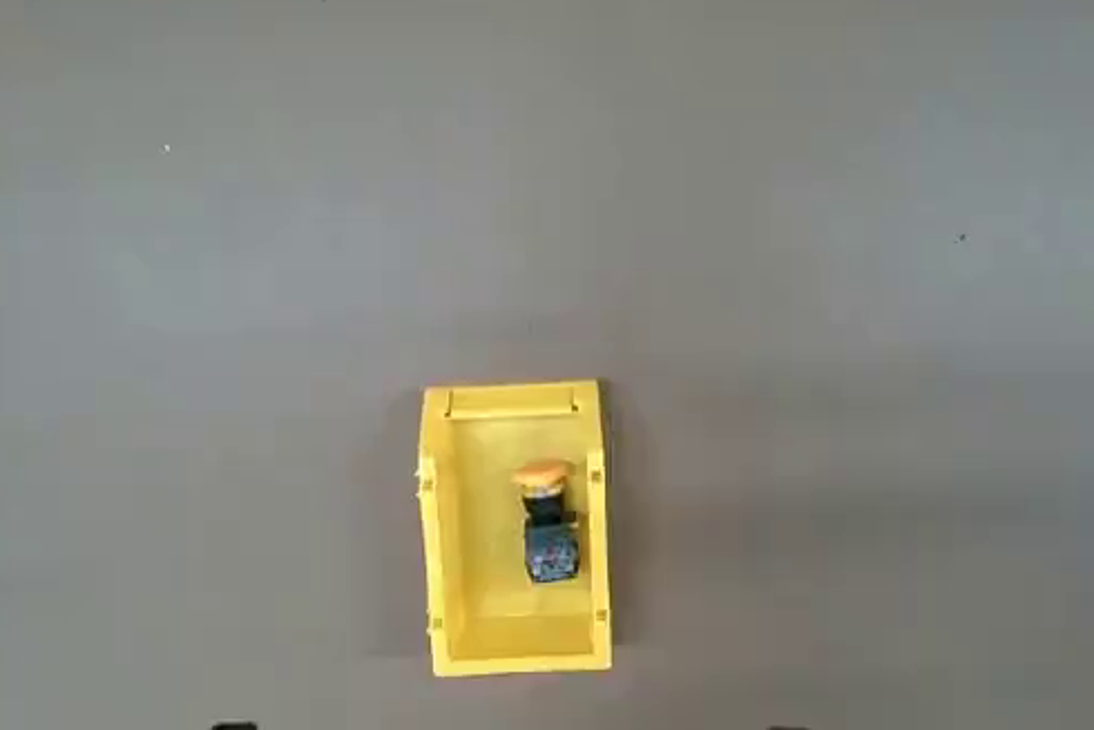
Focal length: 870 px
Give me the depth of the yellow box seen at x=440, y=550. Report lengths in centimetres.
54.7

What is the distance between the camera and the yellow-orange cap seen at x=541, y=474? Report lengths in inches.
23.1

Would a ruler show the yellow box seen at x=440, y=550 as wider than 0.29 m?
No

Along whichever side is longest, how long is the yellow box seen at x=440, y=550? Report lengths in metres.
0.186

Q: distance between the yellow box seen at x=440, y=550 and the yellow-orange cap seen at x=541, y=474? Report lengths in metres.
0.088

